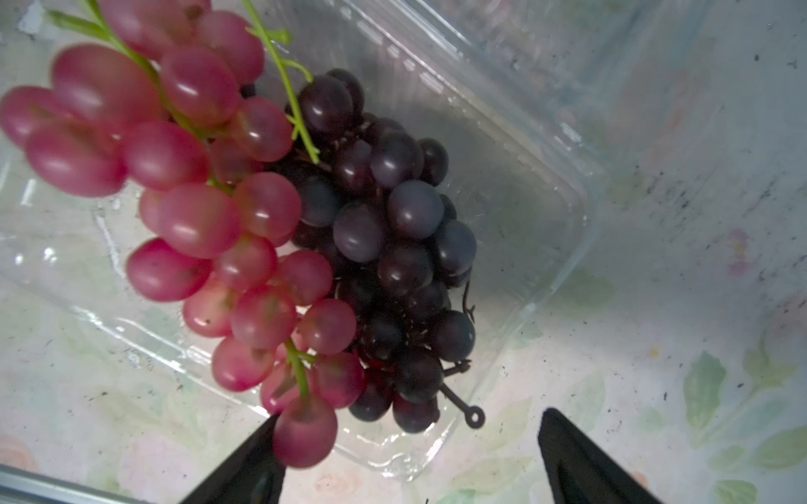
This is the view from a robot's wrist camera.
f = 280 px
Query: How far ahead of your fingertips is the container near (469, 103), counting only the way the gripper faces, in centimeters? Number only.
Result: 9.6
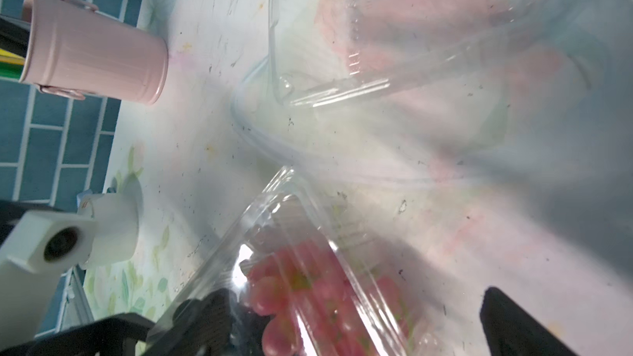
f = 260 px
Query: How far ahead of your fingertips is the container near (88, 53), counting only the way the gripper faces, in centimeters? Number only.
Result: 23.3
